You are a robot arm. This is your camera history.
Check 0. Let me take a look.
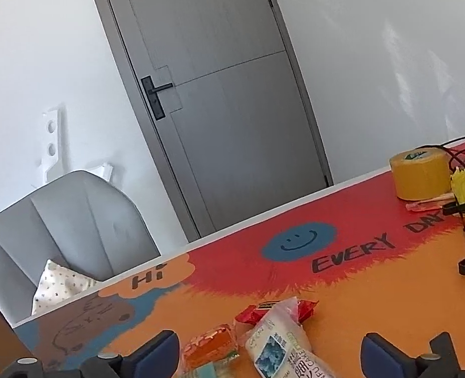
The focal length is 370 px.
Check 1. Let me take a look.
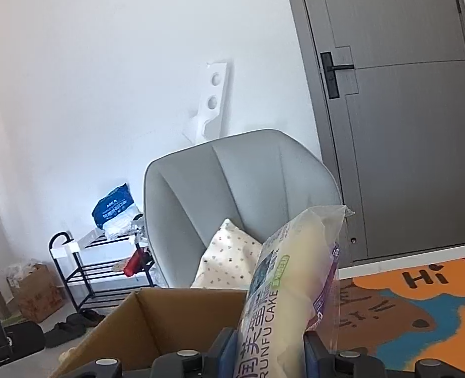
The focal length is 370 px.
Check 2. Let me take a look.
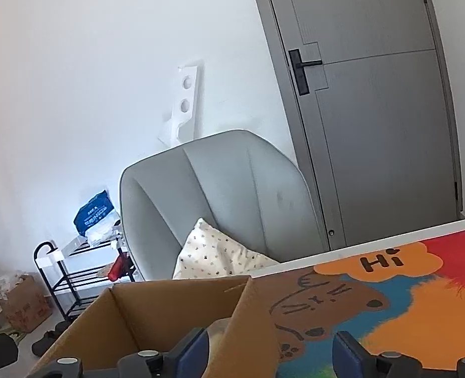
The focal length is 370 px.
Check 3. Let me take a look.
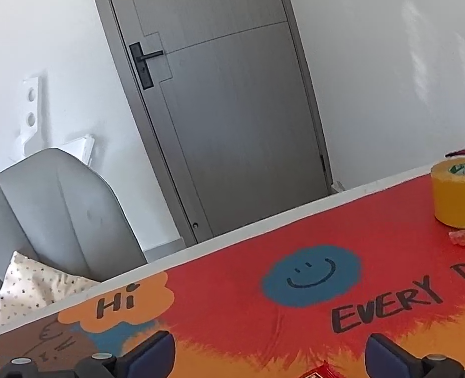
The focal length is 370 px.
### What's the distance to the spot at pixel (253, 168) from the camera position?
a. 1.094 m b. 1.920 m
b. 1.920 m

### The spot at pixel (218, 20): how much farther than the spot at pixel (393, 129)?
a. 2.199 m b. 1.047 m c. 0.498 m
c. 0.498 m

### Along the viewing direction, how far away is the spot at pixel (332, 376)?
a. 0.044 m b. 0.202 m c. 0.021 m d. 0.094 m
b. 0.202 m

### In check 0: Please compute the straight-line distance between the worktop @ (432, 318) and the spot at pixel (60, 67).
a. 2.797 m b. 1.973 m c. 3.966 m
b. 1.973 m

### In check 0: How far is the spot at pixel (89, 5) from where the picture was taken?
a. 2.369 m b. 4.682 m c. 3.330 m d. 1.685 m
d. 1.685 m

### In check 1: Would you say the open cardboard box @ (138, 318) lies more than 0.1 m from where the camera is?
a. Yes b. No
a. Yes

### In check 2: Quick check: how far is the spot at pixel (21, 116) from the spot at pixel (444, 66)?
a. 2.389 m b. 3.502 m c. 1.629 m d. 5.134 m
a. 2.389 m

